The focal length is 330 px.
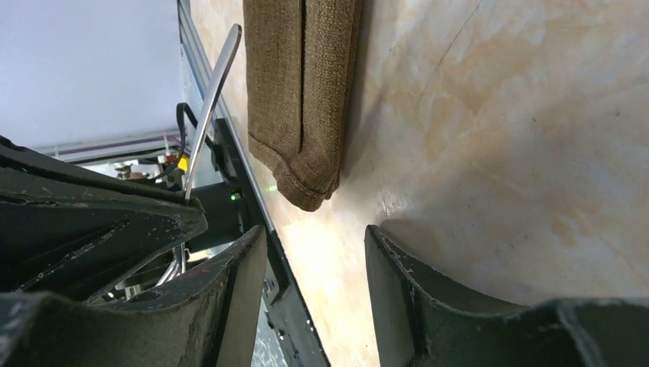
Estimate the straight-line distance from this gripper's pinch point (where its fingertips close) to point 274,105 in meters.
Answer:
0.069

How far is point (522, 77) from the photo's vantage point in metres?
0.077

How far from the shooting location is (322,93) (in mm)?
125

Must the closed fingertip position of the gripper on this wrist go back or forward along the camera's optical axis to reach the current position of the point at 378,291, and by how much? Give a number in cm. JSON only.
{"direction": "back", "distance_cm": 3.6}

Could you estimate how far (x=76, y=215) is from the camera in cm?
13.0

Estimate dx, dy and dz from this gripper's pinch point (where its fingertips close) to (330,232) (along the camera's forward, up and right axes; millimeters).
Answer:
(44, -7, 7)

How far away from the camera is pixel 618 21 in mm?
60

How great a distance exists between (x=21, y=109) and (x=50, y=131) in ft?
0.184

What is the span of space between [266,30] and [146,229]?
10.8 centimetres

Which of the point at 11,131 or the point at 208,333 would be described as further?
the point at 11,131

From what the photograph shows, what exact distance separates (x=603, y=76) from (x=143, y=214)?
0.162m

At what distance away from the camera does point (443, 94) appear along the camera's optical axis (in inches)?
3.89

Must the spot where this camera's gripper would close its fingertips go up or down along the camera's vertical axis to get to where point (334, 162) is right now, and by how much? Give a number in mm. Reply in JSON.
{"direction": "up", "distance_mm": 30}

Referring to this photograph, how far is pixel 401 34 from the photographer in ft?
0.354

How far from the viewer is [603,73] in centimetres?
6.4

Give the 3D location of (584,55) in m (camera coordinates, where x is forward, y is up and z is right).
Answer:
(0.066, 0.026, 0.052)

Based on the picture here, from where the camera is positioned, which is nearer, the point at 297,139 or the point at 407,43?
the point at 407,43

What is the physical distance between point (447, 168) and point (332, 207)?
87 mm

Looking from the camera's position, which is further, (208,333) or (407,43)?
(407,43)

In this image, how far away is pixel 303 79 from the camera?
5.68 inches

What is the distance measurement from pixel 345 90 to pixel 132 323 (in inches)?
4.17

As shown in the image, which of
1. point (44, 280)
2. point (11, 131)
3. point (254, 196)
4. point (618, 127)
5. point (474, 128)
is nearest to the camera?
point (618, 127)

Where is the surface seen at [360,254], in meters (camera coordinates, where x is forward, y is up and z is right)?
(0.167, -0.034, 0.018)

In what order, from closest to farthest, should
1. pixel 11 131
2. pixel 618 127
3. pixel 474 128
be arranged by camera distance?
1. pixel 618 127
2. pixel 474 128
3. pixel 11 131

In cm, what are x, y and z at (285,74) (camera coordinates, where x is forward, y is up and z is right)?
(15.5, 5.2, -1.8)

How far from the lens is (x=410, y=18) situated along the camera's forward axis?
0.103 metres
